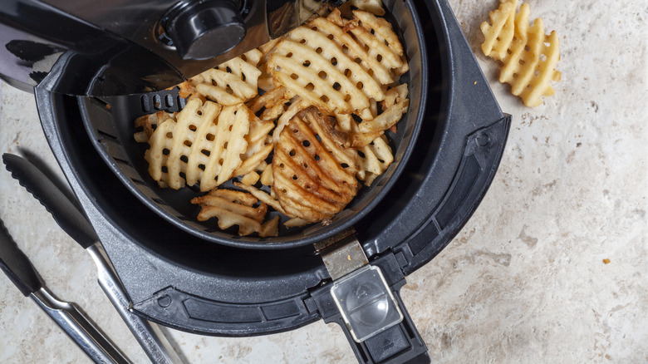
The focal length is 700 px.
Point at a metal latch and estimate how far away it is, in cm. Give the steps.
Location: (359, 288)
Opposite edges: (334, 237), (380, 332)
Size in pixels = sqrt((380 - 334)^2 + (332 - 237)^2) = 106 px
Physical size ≈ 6.2 cm
Depth = focal length * physical size / size in pixels = 700 * 6.2 / 106 = 40.9 cm
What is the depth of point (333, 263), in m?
0.42
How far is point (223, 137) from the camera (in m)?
0.44
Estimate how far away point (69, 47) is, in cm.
33.3
